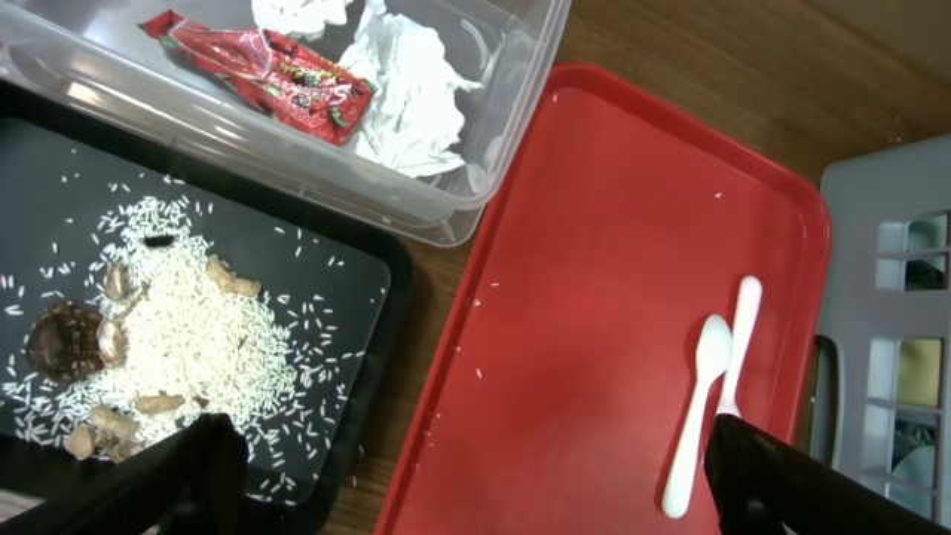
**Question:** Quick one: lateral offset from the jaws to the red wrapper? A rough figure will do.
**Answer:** 13 cm to the left

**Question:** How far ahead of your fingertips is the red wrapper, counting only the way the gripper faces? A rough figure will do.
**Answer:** 25 cm

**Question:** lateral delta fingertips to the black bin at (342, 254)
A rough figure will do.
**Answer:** 9 cm to the left

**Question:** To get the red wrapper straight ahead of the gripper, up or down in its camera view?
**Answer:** up

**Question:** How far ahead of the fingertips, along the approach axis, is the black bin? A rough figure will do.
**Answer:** 22 cm

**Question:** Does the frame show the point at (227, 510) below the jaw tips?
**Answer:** yes

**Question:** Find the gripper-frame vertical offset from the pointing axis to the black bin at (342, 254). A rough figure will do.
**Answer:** 6 cm down

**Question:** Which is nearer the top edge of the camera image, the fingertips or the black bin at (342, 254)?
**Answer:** the black bin at (342, 254)

